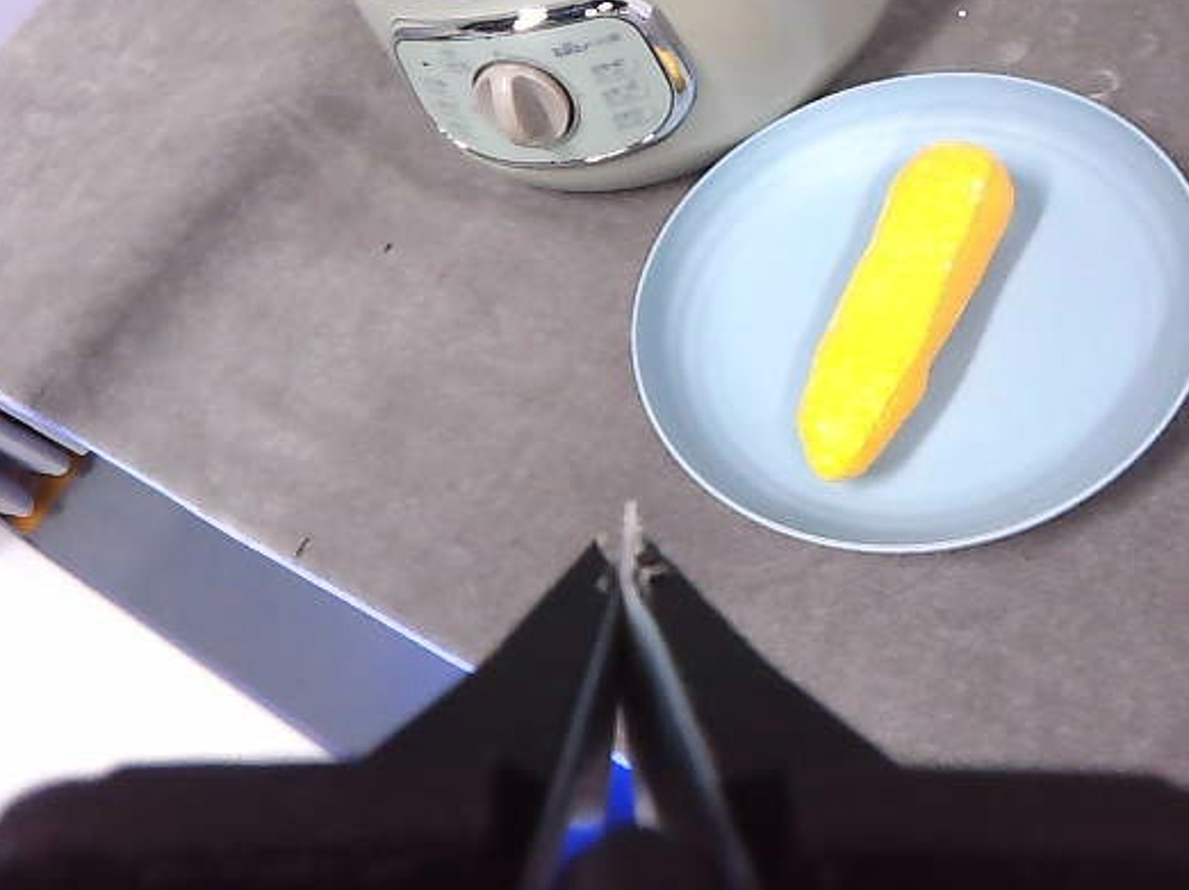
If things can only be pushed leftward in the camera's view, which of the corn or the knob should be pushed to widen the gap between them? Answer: the knob
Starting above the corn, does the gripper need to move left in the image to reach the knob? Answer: yes
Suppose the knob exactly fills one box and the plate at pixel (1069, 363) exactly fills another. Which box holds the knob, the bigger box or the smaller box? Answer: the smaller box
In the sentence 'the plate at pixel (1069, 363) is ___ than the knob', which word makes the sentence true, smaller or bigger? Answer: bigger
